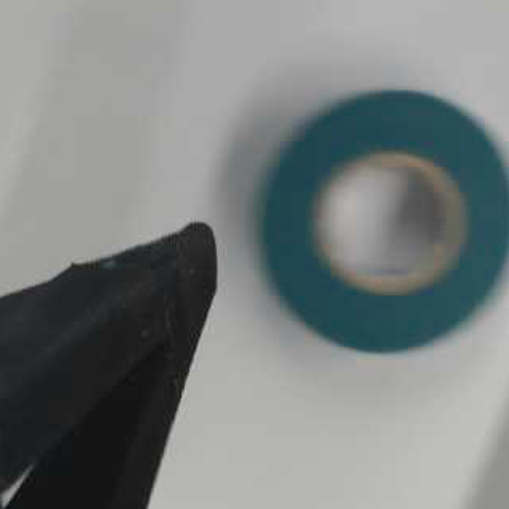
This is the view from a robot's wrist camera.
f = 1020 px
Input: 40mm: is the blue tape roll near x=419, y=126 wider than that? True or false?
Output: true
